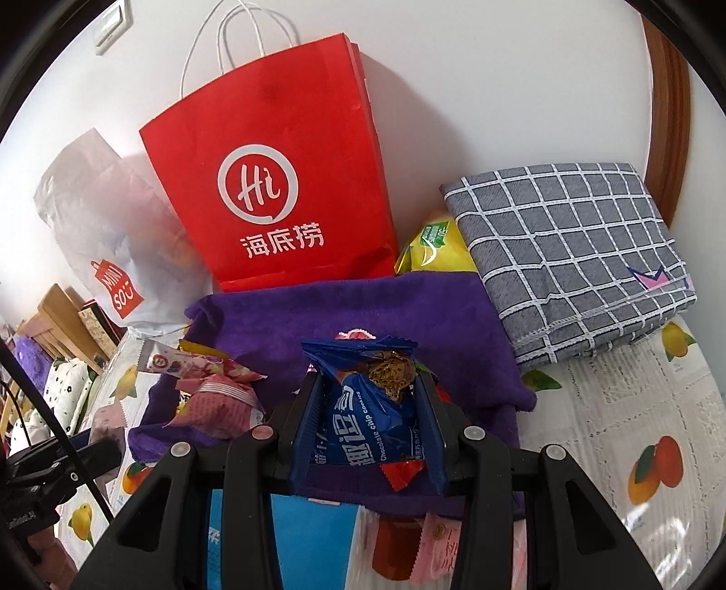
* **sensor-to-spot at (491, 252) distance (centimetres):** 24.4
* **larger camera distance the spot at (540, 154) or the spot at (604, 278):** spot at (540, 154)
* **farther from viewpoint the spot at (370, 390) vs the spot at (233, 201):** spot at (233, 201)
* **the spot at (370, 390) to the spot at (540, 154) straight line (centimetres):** 37.0
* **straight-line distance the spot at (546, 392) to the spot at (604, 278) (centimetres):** 14.6
